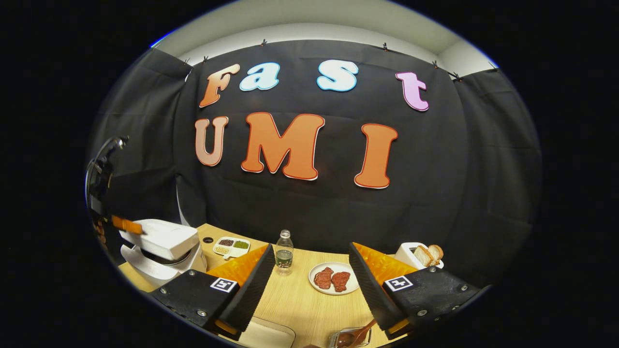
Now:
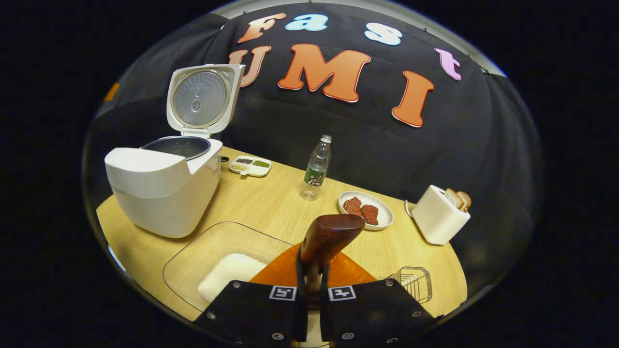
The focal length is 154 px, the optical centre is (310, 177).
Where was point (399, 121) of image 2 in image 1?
[364, 188]
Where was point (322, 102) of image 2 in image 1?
[284, 183]
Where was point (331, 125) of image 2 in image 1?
[298, 204]
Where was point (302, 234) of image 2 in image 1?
[276, 308]
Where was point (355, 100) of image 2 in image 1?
[315, 177]
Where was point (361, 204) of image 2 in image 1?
[333, 273]
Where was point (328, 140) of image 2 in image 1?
[287, 235]
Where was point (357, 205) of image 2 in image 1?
[327, 275]
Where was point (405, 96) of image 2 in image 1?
[366, 157]
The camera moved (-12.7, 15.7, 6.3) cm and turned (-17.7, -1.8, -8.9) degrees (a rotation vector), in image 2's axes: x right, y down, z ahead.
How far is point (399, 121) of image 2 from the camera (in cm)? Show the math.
In image 1: (364, 188)
Lens distortion: too large to triangulate
Depth by eye ~ 52.0 cm
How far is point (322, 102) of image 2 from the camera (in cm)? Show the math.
In image 1: (284, 183)
Lens distortion: too large to triangulate
Depth by eye ~ 55.7 cm
